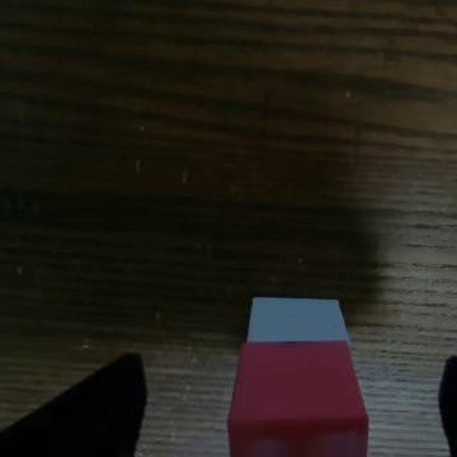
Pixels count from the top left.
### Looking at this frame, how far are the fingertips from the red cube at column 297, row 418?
0.021 metres

